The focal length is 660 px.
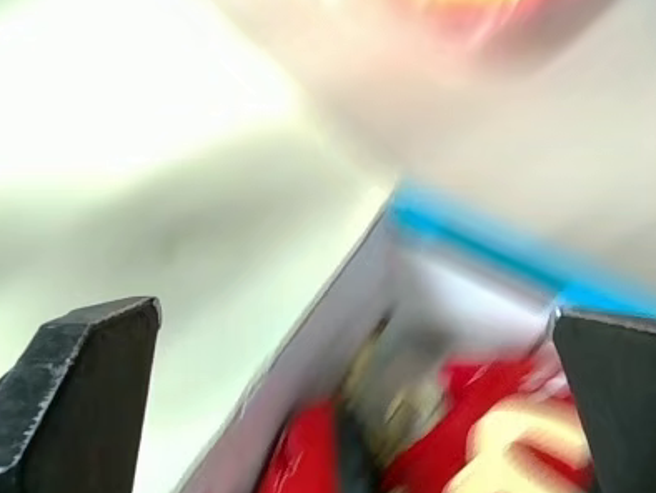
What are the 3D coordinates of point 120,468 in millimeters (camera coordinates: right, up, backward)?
(-26, -28, -80)

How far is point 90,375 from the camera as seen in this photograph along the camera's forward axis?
0.072 m

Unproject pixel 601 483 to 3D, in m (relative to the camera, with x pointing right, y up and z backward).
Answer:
(0.038, -0.033, -0.091)

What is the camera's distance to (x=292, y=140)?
351 millimetres

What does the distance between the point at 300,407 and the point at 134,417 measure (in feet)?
0.449

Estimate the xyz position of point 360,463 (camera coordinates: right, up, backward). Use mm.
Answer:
(10, -68, -203)

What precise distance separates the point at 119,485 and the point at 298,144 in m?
0.284

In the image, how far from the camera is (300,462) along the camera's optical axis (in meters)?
0.200

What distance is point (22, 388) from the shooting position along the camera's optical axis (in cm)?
6.4

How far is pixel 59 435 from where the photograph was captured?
0.063 m

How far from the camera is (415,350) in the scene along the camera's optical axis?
0.255 m

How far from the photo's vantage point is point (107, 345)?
0.078 m

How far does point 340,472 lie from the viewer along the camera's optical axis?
196 mm

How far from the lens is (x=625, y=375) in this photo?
3.37 inches
